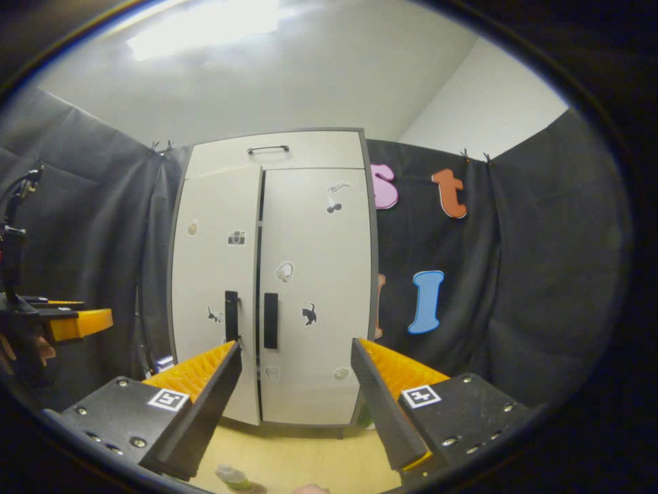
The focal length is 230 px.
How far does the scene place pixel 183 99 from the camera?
4.069ft

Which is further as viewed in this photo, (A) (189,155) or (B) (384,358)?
(A) (189,155)

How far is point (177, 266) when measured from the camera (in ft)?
1.387

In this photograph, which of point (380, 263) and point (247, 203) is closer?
point (247, 203)

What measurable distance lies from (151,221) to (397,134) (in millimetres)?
2505

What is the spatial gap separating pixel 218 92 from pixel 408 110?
1.810 metres

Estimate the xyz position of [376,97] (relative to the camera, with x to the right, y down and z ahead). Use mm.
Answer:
(516, -1568, 1567)

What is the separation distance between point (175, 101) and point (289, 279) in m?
2.210

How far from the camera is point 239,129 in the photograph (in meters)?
1.891

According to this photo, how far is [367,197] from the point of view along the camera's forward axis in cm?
50.5

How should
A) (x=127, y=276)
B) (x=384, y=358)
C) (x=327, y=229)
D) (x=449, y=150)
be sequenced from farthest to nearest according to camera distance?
(x=449, y=150) > (x=127, y=276) > (x=327, y=229) > (x=384, y=358)

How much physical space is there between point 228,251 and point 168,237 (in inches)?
20.36

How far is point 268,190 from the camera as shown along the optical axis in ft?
1.586

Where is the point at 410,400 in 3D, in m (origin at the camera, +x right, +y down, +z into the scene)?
(0.037, 0.070, 0.065)

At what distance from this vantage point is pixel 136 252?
2.095ft

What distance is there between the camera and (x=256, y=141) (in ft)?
1.728

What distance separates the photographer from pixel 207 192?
45.4 centimetres

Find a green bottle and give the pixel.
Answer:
[232, 476]
